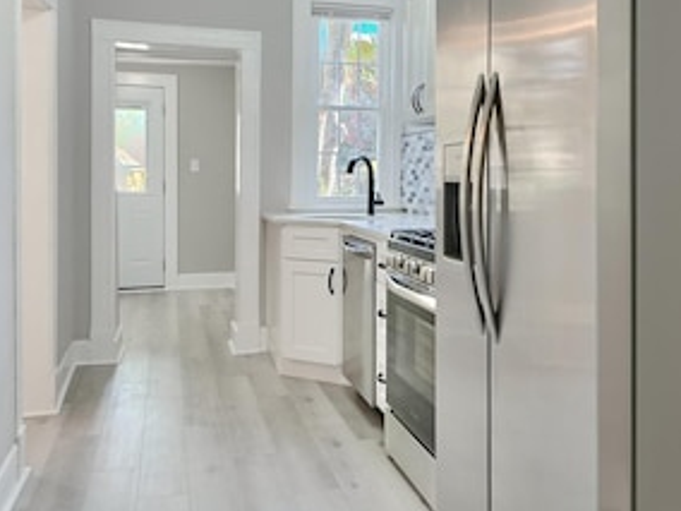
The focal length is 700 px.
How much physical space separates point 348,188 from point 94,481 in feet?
8.23

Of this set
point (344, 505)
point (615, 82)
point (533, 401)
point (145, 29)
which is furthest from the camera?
point (145, 29)

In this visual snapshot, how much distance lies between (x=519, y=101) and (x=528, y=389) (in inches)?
27.9

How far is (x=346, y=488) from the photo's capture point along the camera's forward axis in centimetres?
287

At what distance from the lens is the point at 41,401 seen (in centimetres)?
379

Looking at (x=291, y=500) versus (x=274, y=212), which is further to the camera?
(x=274, y=212)

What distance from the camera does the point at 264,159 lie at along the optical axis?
466cm

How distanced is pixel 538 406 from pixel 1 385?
6.53 ft

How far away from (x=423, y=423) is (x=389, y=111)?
264cm

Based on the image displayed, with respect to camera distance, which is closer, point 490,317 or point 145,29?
point 490,317

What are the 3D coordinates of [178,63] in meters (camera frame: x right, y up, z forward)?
(-1.55, 1.88, 6.75)

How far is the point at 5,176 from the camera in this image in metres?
2.66

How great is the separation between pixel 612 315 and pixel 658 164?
0.33 meters

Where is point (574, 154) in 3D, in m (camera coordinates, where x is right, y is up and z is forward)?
(0.51, 0.22, 1.46)

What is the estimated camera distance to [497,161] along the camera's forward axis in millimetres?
1785

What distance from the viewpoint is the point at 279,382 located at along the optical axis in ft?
13.8

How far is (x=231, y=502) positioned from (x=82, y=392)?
5.42ft

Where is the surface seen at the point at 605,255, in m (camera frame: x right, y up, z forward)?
(0.55, 0.00, 1.41)

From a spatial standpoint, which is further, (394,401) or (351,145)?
(351,145)

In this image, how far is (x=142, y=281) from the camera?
7.17m

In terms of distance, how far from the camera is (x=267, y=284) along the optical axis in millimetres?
4719

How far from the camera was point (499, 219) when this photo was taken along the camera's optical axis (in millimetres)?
1785

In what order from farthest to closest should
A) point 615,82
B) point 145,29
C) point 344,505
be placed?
point 145,29 > point 344,505 > point 615,82
